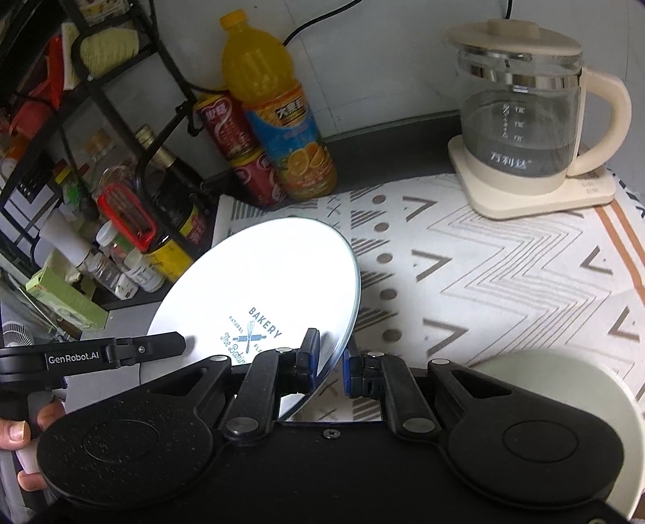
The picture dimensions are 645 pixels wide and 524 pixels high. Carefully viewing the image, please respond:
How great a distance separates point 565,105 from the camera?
193 mm

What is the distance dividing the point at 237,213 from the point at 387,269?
21.9 cm

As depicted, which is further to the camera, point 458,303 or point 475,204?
point 475,204

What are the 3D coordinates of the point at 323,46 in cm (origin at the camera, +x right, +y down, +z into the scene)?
(-0.9, -29.5, 32.3)

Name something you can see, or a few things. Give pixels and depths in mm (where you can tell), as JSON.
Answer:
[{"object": "patterned cloth", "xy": [484, 274], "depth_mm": 280}, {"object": "glass kettle", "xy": [524, 121]}, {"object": "white bowl", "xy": [564, 387], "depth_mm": 189}]

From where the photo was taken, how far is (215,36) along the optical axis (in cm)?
29.4

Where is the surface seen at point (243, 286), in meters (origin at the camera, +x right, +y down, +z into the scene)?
(-0.062, 0.014, 0.208)

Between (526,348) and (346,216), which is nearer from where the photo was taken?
(526,348)

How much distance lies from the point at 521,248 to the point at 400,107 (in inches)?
10.66

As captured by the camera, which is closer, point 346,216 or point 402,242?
point 402,242

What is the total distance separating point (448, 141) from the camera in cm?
38.7

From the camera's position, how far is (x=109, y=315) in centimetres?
46.1

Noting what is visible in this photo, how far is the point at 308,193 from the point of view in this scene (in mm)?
417

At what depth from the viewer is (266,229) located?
211 millimetres

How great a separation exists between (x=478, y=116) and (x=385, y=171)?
170 millimetres

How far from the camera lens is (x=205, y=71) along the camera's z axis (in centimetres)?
33.0

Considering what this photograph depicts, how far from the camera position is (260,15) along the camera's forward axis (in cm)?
27.9

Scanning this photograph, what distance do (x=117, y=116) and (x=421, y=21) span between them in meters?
0.38
